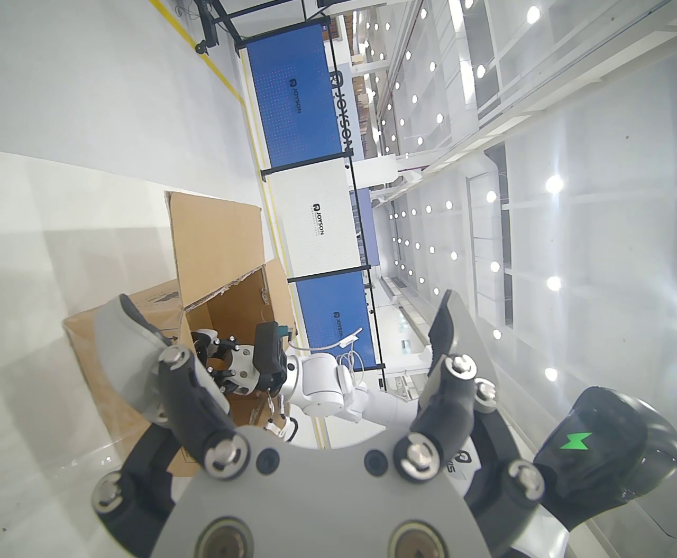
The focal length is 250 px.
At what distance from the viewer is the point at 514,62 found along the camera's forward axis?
3.399 m

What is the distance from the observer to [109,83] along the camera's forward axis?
0.982 m

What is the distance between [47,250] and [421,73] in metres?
7.344

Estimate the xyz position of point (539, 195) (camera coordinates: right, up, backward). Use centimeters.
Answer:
(324.0, 131.8, -361.8)

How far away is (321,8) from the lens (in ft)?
6.569

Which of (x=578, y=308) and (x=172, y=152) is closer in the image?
(x=172, y=152)

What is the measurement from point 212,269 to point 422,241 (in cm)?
757.6

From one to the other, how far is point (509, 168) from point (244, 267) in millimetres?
5397

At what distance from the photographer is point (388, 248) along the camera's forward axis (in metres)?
7.954

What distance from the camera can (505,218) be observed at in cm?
443.8

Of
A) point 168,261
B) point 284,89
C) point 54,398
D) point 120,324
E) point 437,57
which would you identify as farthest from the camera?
point 437,57

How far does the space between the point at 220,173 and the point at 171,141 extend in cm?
54.3

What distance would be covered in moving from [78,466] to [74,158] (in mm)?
1061

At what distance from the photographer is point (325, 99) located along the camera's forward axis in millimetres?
2171

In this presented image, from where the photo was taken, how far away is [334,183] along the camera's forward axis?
7.940 feet

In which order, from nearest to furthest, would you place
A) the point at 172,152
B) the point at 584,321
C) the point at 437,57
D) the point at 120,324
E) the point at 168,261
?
the point at 120,324 → the point at 168,261 → the point at 172,152 → the point at 584,321 → the point at 437,57

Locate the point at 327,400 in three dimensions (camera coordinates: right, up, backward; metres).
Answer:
(0.006, -0.192, -0.416)

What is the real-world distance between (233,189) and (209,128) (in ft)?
1.549

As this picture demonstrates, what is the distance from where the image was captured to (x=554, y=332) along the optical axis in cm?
386.0

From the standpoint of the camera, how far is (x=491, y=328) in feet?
17.617

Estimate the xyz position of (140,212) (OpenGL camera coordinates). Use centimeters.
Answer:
(-30.3, 11.8, -40.8)

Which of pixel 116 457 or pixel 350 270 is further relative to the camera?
pixel 350 270

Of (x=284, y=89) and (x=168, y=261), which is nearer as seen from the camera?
(x=168, y=261)
